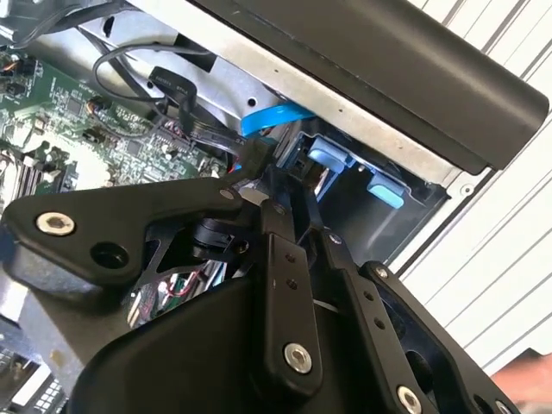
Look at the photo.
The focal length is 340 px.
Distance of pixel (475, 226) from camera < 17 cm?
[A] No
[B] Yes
[A] No
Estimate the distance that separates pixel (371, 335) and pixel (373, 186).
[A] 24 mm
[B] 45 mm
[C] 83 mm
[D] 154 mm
[C] 83 mm
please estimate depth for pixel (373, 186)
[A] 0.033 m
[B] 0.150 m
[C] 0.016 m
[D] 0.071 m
[B] 0.150 m
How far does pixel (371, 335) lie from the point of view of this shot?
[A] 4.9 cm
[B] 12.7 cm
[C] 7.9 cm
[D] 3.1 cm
[C] 7.9 cm
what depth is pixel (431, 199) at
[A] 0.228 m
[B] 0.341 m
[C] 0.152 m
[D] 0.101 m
[C] 0.152 m
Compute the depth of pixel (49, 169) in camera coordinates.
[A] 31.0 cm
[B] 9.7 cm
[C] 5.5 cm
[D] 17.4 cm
[A] 31.0 cm
